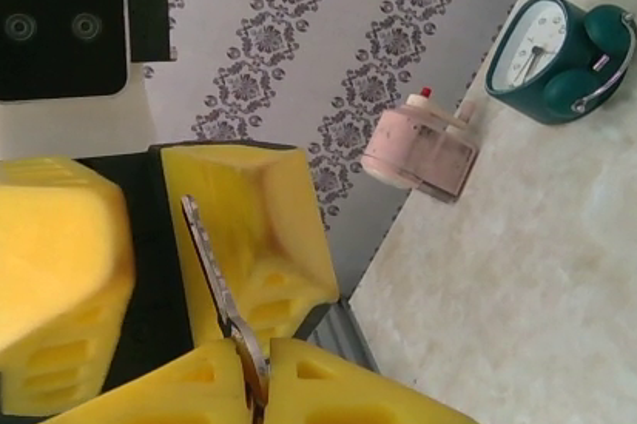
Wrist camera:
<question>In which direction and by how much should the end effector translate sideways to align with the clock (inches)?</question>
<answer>Probably 8.5 inches right.</answer>
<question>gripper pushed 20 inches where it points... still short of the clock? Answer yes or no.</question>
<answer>No.</answer>
